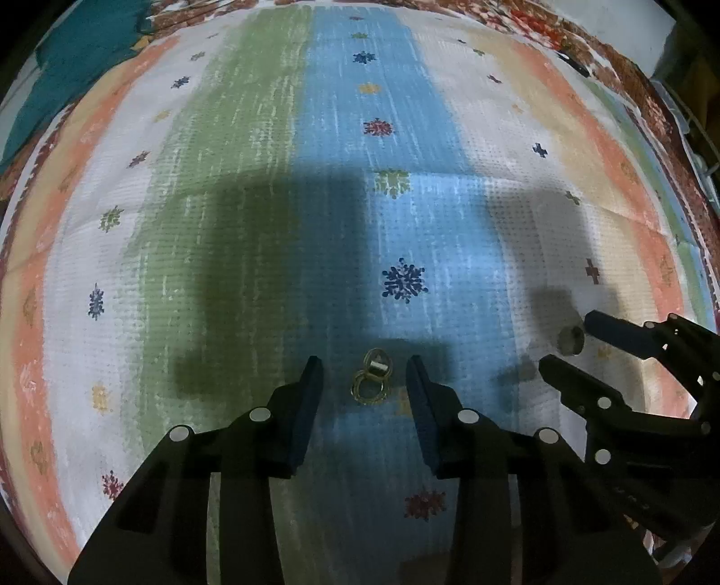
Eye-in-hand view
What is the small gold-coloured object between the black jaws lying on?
a striped cloth
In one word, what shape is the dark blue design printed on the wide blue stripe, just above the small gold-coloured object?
snowflake
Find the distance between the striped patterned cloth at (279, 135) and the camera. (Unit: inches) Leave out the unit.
6.1
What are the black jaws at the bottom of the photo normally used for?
They are used for gripping and picking up objects.
